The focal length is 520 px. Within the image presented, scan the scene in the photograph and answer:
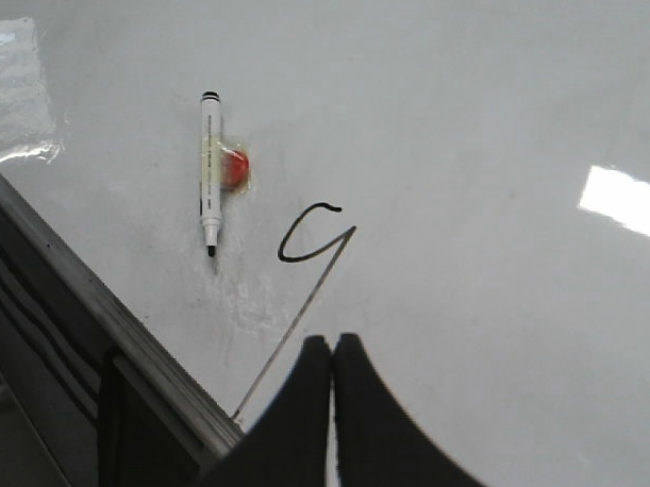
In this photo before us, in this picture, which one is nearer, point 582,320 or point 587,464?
point 587,464

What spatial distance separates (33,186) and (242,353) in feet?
0.893

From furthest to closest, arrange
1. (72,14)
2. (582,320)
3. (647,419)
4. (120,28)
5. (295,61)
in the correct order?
1. (72,14)
2. (120,28)
3. (295,61)
4. (582,320)
5. (647,419)

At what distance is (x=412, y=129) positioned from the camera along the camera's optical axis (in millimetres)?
352

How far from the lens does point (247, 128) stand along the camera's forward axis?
40.7 centimetres

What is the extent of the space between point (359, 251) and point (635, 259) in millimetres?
154

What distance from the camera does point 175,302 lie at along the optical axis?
37.2 centimetres

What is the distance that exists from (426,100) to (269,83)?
0.432 feet

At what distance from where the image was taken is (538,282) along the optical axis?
28.8cm

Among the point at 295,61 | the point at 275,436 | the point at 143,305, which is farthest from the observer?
the point at 295,61

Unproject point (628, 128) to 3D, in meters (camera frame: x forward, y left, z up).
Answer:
(0.300, -0.176, 0.067)

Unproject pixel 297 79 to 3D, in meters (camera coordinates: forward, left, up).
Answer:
(0.406, 0.022, 0.129)

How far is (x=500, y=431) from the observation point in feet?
0.888

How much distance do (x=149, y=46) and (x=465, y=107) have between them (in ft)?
1.015

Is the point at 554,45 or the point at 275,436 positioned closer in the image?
the point at 275,436

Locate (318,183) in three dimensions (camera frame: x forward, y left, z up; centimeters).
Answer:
(36.5, 0.4, 4.2)

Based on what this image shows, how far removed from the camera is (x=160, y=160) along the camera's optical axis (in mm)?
428

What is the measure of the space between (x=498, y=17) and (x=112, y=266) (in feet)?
1.101

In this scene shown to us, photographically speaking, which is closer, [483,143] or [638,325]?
[638,325]

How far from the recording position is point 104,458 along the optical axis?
57.9 cm

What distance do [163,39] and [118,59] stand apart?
5.0 cm

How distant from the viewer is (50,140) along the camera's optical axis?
48.8 centimetres

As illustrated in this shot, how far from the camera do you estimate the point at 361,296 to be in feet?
1.062
